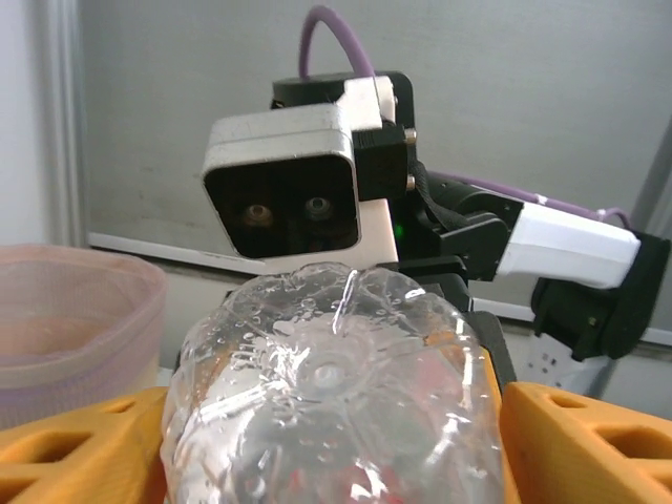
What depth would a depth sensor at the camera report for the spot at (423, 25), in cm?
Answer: 67.4 cm
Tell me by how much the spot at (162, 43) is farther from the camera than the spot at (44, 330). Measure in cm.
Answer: 14.8 cm
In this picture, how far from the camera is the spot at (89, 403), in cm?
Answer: 38.6 cm
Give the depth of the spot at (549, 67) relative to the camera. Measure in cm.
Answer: 67.5 cm
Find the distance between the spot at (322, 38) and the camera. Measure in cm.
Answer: 69.4 cm
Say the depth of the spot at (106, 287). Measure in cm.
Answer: 55.3 cm
